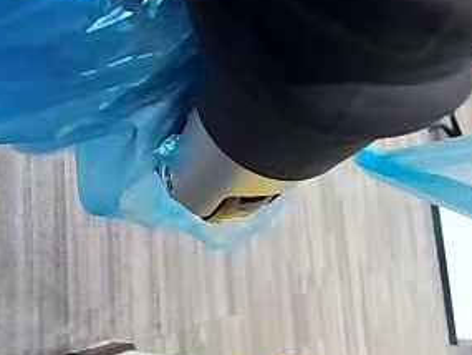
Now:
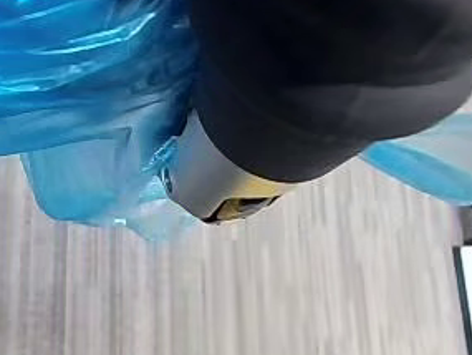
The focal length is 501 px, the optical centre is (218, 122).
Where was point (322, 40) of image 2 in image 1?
on the gripper
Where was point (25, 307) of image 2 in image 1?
[30, 247]
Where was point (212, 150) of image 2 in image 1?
on the gripper
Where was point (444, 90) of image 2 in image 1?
on the gripper
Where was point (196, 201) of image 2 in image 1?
on the gripper
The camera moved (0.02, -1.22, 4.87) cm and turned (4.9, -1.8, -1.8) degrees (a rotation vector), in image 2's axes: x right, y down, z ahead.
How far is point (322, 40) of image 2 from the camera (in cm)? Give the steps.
In image 1: it moves with the camera, so can't triangulate
Estimated depth ≈ 7.5 cm
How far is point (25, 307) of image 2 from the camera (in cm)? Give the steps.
In image 1: (30, 247)
Lens distortion: small
Corrected for the turn = (30, 247) rotated by (-4.9, 1.8, 1.8) degrees = (39, 286)
Parallax in y = 286 - 307 = -21 px
Pixels from centre = 286 - 122 = 164 px
Depth = (focal length × move down - pixels from centre × move ahead) / parallax = (501 × (-1.22) - 164 × 4.87) / (-21) = (-611.22 - 798.68) / (-21) = -1409.9 / (-21) = 67.1 cm
